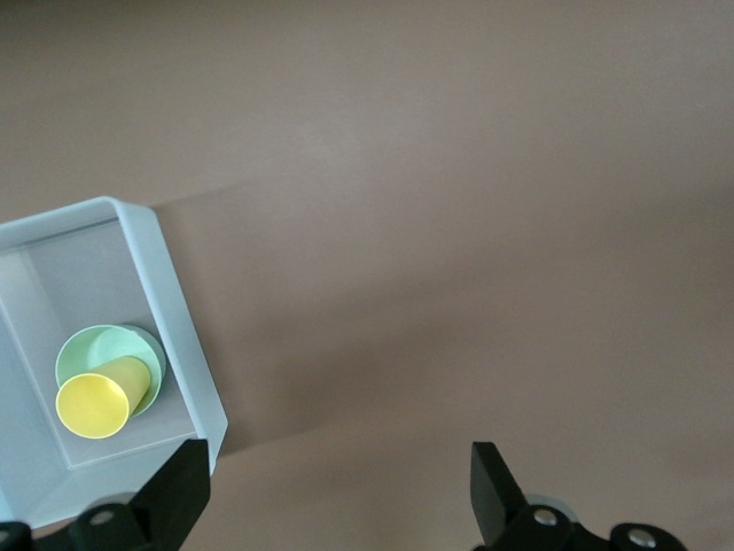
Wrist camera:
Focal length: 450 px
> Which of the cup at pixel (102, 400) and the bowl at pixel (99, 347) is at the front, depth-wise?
Looks like the cup.
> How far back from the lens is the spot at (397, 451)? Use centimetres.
Roughly 61.4 cm.
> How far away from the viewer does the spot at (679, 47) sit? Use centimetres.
I'd estimate 54.9 cm.
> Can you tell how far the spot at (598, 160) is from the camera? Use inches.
Somewhere near 22.3 in.
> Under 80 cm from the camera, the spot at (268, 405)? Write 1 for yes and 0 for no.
1
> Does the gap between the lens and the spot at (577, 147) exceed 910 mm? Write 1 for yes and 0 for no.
0
